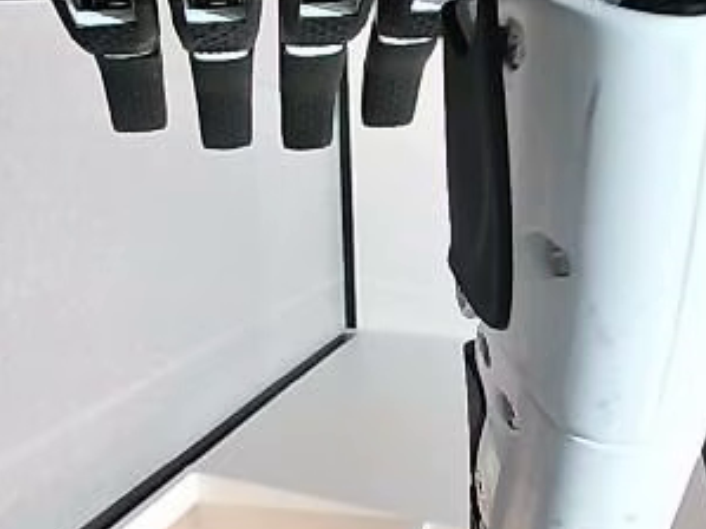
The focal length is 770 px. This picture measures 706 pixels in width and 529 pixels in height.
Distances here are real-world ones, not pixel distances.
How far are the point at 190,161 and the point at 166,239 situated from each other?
4.44 inches

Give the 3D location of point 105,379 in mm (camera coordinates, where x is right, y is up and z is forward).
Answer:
(-274, -126, 829)

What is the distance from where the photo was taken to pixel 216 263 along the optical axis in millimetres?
1031

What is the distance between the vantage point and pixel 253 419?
3.415 ft

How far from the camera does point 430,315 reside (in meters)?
1.459

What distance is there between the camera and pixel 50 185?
0.736m

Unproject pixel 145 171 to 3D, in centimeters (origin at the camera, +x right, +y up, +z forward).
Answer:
(-24.8, 11.1, 87.8)

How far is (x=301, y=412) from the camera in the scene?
41.78 inches

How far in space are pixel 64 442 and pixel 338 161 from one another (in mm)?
796

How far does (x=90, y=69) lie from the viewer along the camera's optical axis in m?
0.774

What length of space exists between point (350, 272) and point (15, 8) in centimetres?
89.7

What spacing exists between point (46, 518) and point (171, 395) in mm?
227

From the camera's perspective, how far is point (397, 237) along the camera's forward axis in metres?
1.439

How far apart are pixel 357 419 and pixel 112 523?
0.349m

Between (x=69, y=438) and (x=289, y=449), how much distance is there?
274mm

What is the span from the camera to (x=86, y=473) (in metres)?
0.805

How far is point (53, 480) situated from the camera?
76.3cm

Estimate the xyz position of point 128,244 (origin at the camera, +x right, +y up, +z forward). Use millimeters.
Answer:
(-260, 23, 857)
